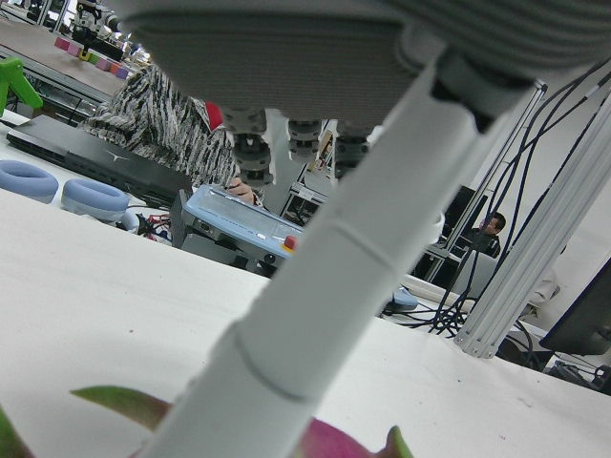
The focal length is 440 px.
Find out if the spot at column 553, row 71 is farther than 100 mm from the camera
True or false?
false

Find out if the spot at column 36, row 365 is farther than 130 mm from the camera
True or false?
true

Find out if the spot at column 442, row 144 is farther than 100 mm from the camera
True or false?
false

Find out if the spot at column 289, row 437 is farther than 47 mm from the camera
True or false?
true

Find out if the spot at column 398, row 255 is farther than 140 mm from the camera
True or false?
false

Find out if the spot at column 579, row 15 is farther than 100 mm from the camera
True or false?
false

